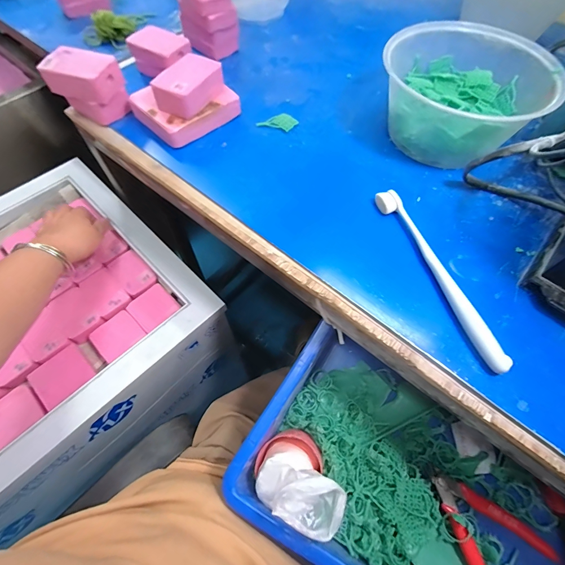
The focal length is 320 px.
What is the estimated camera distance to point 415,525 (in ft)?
1.005

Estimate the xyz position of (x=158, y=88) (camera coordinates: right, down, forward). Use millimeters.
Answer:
(-128, -200, 330)

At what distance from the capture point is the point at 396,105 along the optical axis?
12.84 inches

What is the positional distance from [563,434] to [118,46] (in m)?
0.672

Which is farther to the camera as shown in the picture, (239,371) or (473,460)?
(239,371)

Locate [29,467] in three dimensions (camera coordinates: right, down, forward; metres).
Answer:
(-0.269, 0.196, 0.339)

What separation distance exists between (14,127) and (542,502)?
0.938 metres

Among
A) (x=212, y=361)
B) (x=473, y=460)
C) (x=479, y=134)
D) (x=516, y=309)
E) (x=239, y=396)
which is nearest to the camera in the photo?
(x=516, y=309)

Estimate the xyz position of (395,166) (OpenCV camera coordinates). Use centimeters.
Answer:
(12.3, -12.7, 34.8)

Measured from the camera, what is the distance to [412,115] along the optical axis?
0.312 meters

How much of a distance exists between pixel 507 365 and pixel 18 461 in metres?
0.474

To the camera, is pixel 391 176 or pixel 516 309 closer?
pixel 516 309

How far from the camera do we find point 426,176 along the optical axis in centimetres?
34.0

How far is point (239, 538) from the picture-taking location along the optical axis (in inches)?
10.73

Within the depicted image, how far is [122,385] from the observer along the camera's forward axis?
0.381 m

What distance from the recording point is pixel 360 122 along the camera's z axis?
383 mm

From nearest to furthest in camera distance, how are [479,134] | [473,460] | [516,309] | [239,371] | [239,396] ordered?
[516,309], [479,134], [473,460], [239,396], [239,371]

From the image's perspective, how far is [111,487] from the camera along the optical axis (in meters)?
0.342

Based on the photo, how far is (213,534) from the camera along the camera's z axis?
0.266m

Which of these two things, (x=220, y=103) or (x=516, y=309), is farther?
(x=220, y=103)

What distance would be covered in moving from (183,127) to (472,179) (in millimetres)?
307

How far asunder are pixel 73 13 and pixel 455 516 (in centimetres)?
84.0

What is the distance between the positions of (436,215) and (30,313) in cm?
43.4
